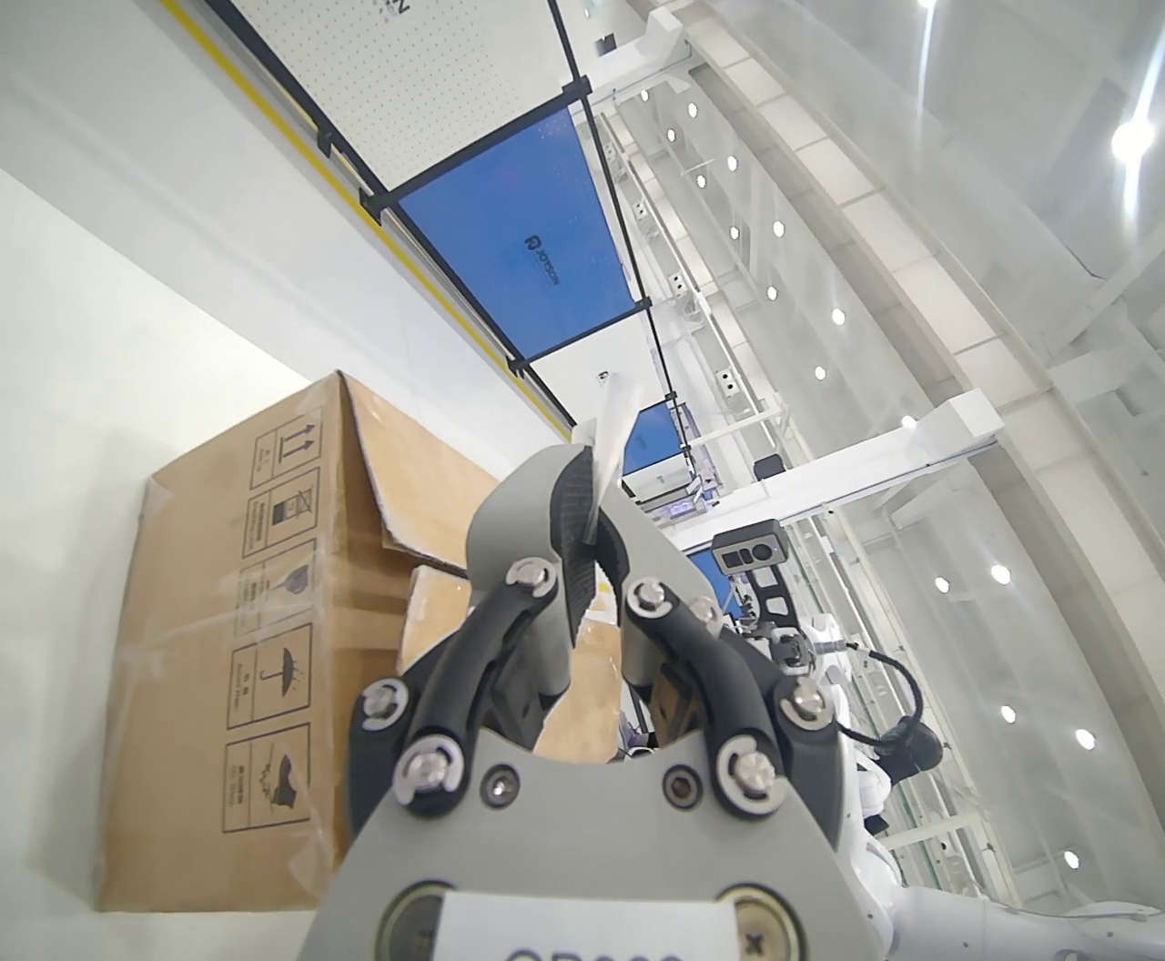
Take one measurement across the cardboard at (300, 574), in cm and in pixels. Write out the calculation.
Actual span ≈ 23.6 cm
Opposite edges: (222, 909), (346, 377)
Apparent span = √((346 - 222)² + (909 - 377)²) = 546 px
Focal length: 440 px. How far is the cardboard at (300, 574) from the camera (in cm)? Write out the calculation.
Distance from the camera = focal length × actual span / apparent span = 440 × 23.6 / 546 = 19.0 cm
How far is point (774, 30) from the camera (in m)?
8.280
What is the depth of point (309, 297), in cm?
138.5
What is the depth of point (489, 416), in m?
2.551
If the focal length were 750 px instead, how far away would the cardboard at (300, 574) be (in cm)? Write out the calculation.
Distance from the camera = focal length × actual span / apparent span = 750 × 23.6 / 546 = 32.4 cm
